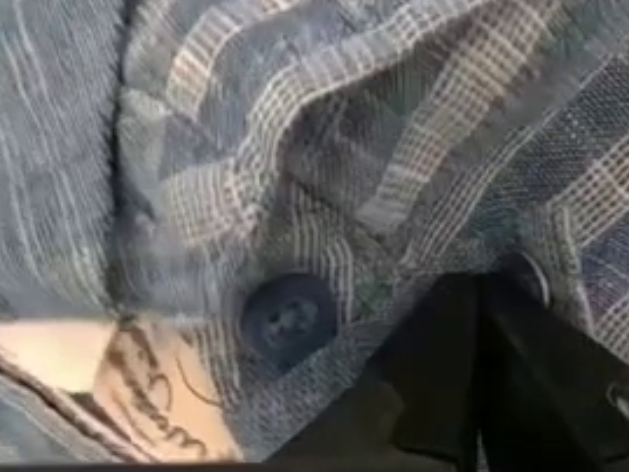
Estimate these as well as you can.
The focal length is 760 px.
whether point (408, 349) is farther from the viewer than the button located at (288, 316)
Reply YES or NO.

NO

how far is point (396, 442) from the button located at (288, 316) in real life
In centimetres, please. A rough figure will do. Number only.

5

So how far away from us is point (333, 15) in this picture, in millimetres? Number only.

93

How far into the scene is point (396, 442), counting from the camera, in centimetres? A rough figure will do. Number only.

6

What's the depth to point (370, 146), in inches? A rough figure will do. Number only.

4

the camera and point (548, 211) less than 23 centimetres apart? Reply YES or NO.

YES

